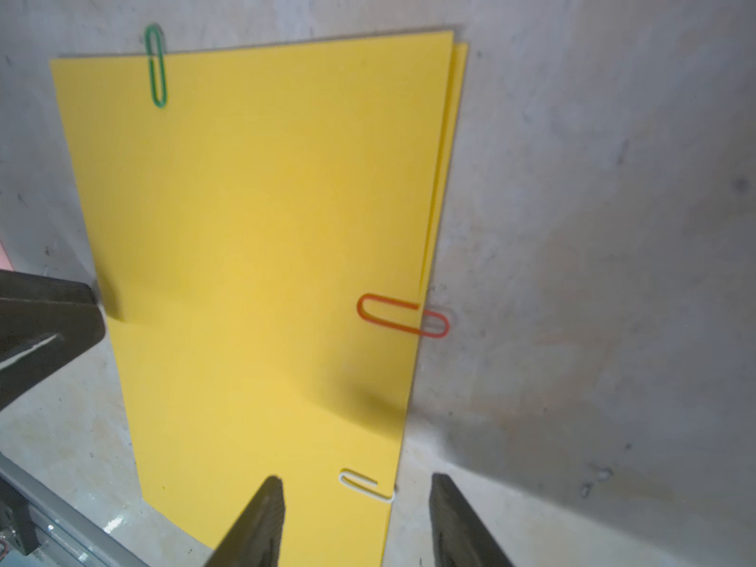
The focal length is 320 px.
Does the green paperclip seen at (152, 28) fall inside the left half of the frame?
yes

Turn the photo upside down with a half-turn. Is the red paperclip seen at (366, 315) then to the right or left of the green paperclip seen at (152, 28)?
left

